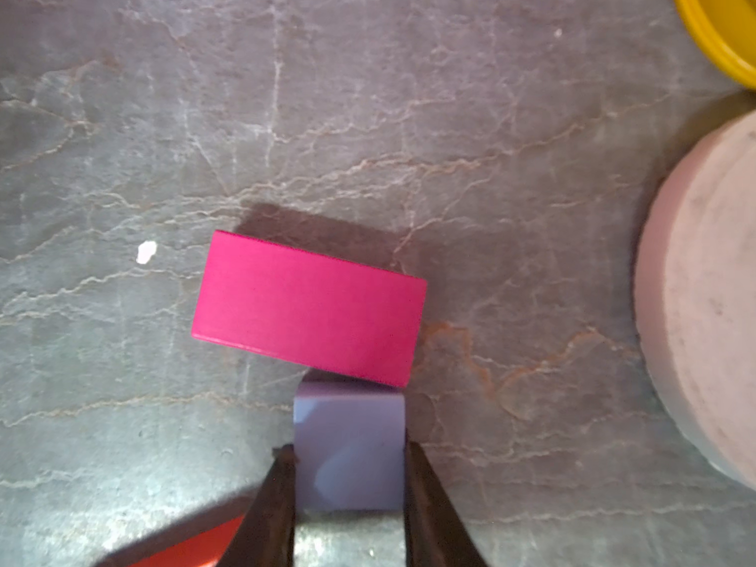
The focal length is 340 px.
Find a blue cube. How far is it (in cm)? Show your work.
Location: (348, 418)
Opposite edges: (293, 445), (404, 447)
Apparent size = √((404 - 293)² + (447 - 445)²) = 111 px
True size ≈ 3.0 cm
Distance from the camera = focal length × true size / apparent size = 340 × 3.0 / 111 = 9.2 cm
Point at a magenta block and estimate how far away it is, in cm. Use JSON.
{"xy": [308, 306], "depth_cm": 9.2}
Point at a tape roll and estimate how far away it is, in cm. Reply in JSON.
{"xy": [726, 293], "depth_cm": 10.0}
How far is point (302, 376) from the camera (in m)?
0.10
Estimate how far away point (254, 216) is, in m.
0.11
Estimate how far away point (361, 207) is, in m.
0.11
